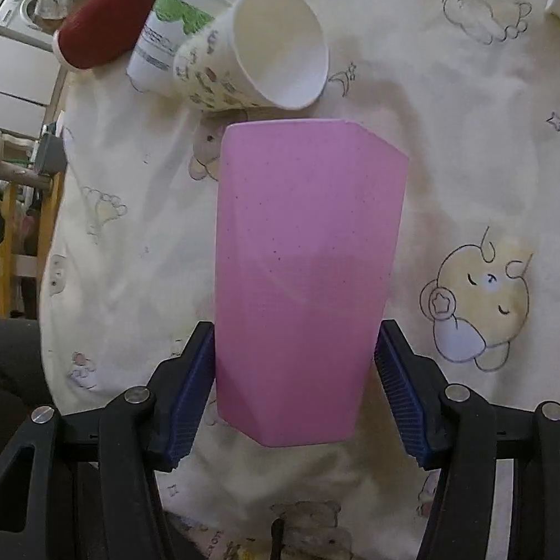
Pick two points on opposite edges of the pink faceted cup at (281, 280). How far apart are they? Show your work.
True size ~ 5.1 cm
Endpoints: (215, 274), (387, 291)
Apparent size = sqrt((387 - 215)**2 + (291 - 274)**2) = 173 px
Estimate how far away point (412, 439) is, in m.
0.07
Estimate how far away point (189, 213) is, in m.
0.21
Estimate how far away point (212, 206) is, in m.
0.20
